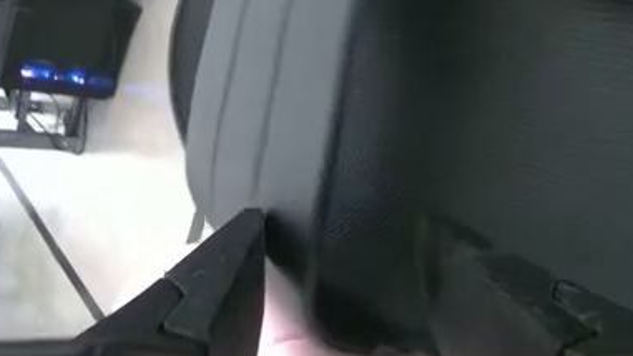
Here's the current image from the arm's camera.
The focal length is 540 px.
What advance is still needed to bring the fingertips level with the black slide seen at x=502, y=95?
Still 0.033 m.
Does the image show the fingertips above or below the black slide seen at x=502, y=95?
In the image, the fingertips are below the black slide seen at x=502, y=95.
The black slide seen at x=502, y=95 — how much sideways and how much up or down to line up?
Shift 0.040 m to the right and 0.021 m up.
